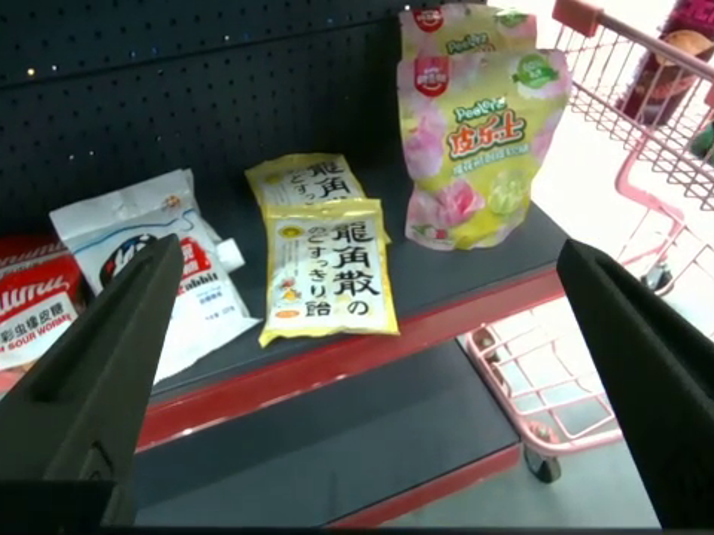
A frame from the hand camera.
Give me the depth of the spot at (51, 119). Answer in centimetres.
49.9 centimetres

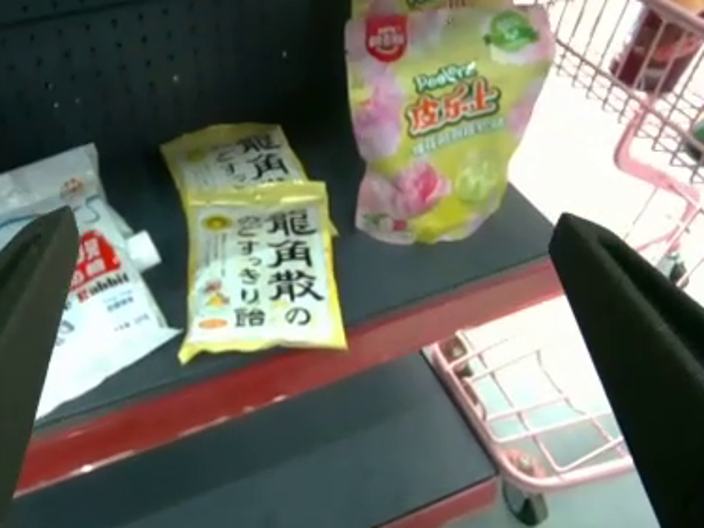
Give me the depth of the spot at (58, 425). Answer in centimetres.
42.7 centimetres

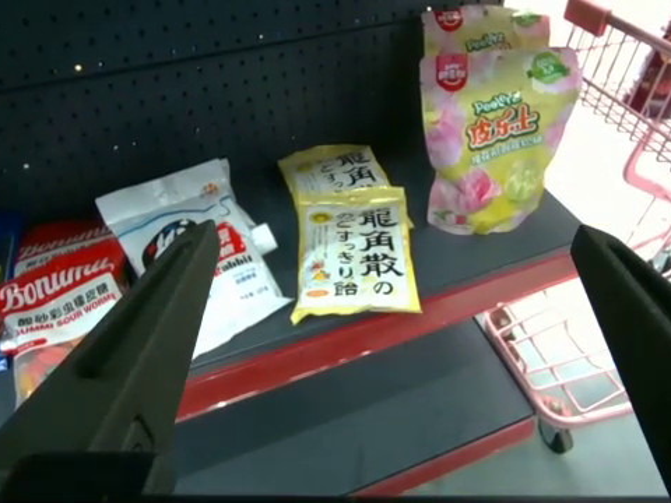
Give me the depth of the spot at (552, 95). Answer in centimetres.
46.4 centimetres

